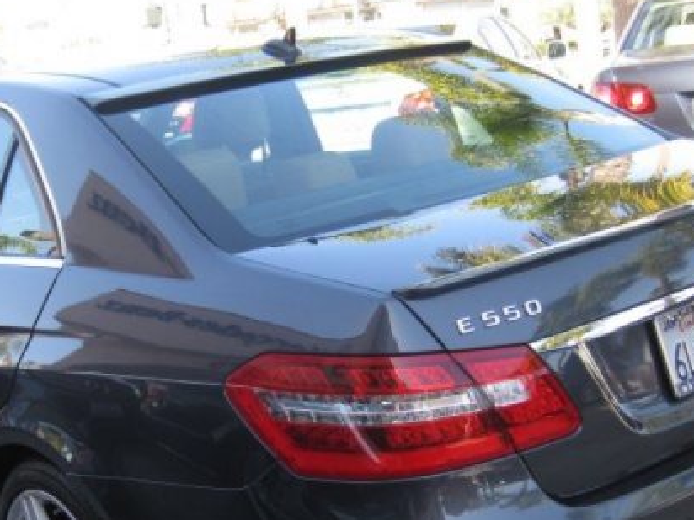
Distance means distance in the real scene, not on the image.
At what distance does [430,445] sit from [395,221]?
2.33 ft

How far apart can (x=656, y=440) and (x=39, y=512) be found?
5.07ft

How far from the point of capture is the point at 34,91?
3.94 meters

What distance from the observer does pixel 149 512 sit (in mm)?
3243

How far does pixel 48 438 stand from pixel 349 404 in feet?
3.17

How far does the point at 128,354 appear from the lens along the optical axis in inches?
130

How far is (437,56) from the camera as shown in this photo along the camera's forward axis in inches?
176

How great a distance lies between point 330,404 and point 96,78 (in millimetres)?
1479

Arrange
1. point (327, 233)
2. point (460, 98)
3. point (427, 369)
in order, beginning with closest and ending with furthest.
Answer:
point (427, 369) < point (327, 233) < point (460, 98)

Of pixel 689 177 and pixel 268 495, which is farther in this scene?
pixel 689 177

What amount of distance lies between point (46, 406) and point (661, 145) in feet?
5.66

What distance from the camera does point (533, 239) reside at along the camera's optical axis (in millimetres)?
3153

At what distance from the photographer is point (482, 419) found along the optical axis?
286 centimetres

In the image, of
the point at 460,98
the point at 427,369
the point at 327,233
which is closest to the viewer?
the point at 427,369

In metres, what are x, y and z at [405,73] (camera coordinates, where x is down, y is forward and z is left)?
(-0.52, 4.28, -0.16)

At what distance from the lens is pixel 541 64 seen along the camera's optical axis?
51.5 feet

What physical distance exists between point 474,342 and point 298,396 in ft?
1.16

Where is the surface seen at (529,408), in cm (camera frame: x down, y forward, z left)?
(28, 290, -35)

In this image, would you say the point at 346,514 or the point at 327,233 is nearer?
the point at 346,514

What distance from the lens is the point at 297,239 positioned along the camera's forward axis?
3.32 meters

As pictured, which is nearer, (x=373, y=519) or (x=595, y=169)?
(x=373, y=519)

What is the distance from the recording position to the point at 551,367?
293cm

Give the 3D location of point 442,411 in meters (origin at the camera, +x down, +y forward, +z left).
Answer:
(0.29, 2.84, -0.18)
